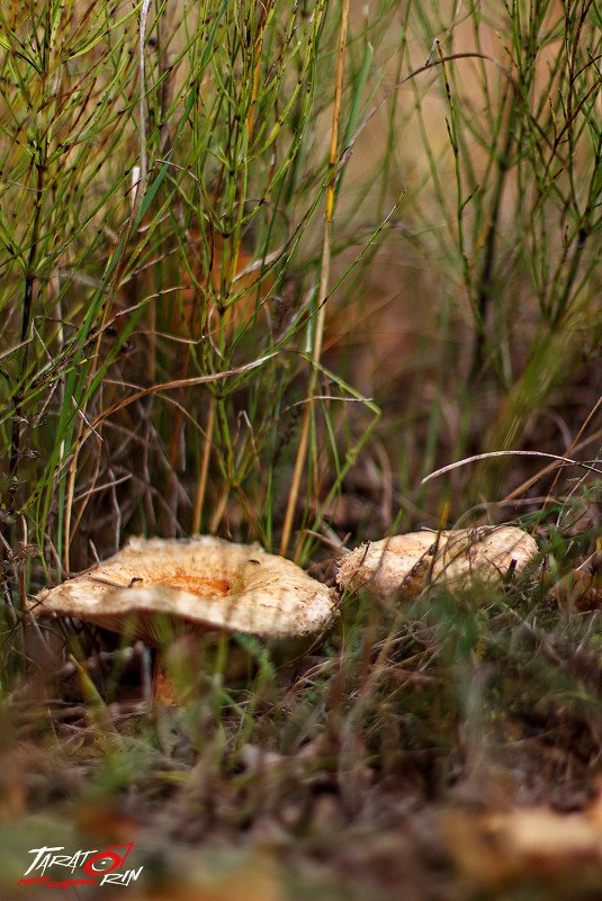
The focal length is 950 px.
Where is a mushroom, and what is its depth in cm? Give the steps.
Pixel: (191, 596)
Endpoints: (32, 601), (333, 596)
Span in the image = √((333 - 32)² + (601 - 596)²) = 301 px
Real span ≈ 9.0 cm
Distance = focal length × real span / span in the image = 950 × 9.0 / 301 = 28.4 cm
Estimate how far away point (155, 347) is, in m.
0.377
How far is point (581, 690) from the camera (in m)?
0.235
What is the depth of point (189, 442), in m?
0.382
